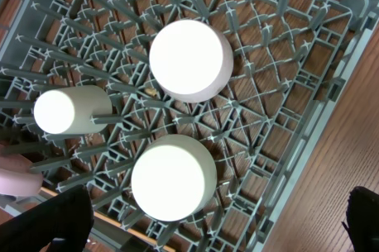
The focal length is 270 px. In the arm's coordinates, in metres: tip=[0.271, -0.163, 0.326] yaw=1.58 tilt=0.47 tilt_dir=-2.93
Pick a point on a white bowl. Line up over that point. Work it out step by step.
White bowl: pixel (173, 178)
Going straight down, the gripper lands at: (240, 130)
Offset right in the picture ≈ -0.084 m
Offset up in the picture ≈ -0.055 m
Picture right, in the arm's axes = (cos(yaw), sin(yaw)) = (cos(1.58), sin(1.58)) = (-0.009, 1.000)
Picture up, in the arm's axes = (-sin(yaw), cos(yaw)) = (-1.000, -0.009)
Move = offset right × picture right + offset up × picture up = -0.084 × (-0.009, 1.000) + (-0.055) × (-1.000, -0.009) = (0.056, -0.084) m
New position = tip + move = (0.271, -0.163) + (0.056, -0.084) = (0.327, -0.247) m
Distance to move = √(0.056² + (-0.084)²) = 0.101 m
Lined up to begin with (within 0.02 m)? 0.101 ≥ 0.02, so no
